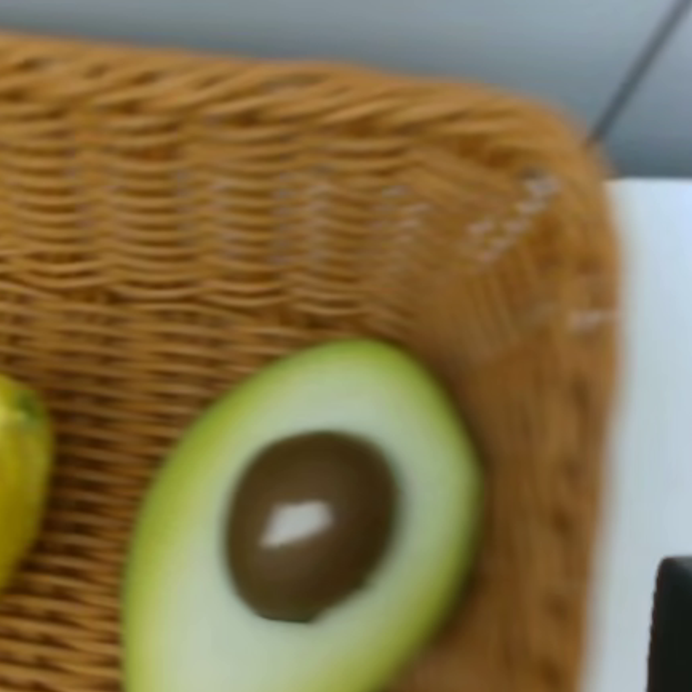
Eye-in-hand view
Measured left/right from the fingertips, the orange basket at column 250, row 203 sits 11mm to the left.
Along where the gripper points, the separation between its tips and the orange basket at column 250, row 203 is 127mm.
